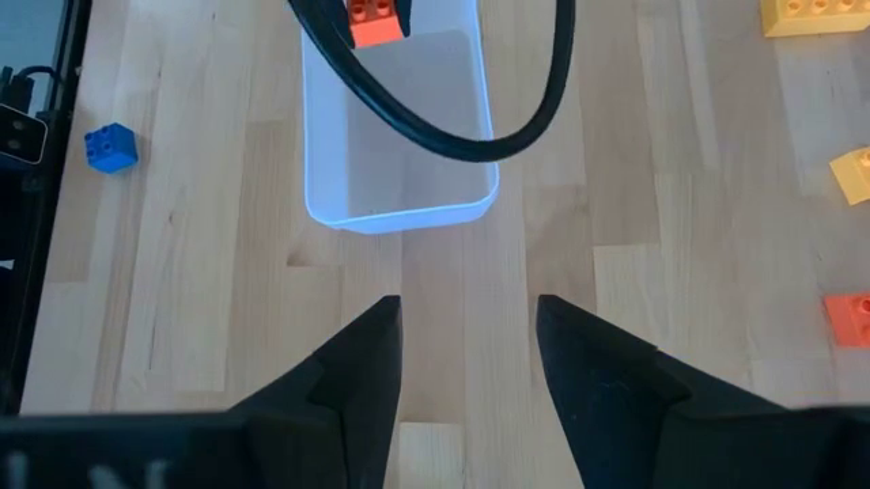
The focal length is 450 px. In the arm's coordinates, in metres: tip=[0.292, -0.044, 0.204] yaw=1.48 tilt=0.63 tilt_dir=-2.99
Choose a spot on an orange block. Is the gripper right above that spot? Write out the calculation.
Orange block: at (847, 306)
Where the gripper would land: (504, 344)
Error right in the picture ≈ 0.214 m
Error up in the picture ≈ 0.020 m
Picture right, in the arm's axes = (cos(yaw), sin(yaw)) = (cos(1.48), sin(1.48)) = (0.091, 0.996)
Picture up, in the arm's axes = (-sin(yaw), cos(yaw)) = (-0.996, 0.091)
Move = error right · picture right + error up · picture up = 0.214 · (0.091, 0.996) + 0.020 · (-0.996, 0.091) = (0.000, 0.215) m
Goal = tip + move = (0.292, -0.044) + (0.000, 0.215) = (0.292, 0.171) m
Distance to move = √(0.000² + 0.215²) = 0.215 m
Lined up (within 0.02 m)? 0.215 ≥ 0.02, so no
